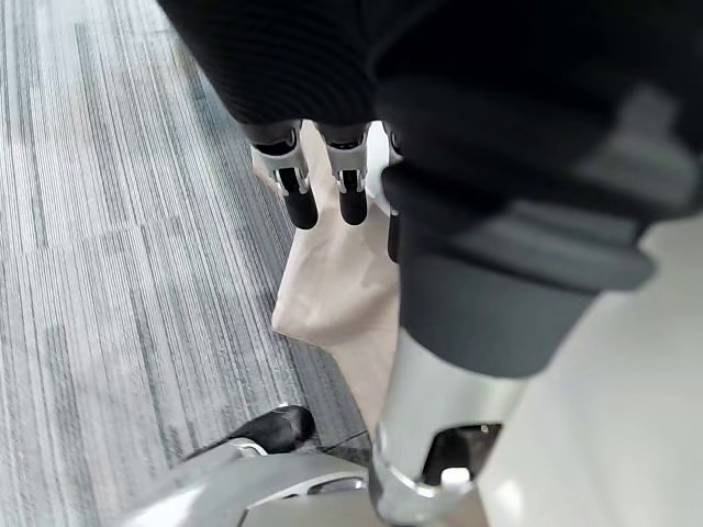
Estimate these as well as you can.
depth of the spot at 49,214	60.8 centimetres
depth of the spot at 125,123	69.4 centimetres
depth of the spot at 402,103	5.2 centimetres
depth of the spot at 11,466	48.3 centimetres
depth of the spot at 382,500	9.0 centimetres
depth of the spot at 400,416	7.4 centimetres
